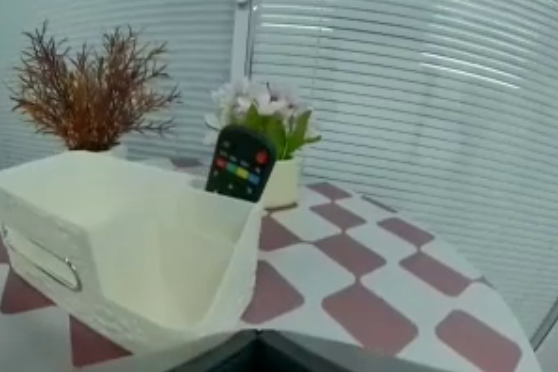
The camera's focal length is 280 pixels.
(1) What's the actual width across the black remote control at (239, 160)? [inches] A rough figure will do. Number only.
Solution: 2
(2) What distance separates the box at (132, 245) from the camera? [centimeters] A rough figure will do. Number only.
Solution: 19
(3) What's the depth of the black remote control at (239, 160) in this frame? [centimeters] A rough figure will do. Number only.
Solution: 21
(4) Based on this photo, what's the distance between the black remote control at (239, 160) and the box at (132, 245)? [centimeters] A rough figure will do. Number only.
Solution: 10
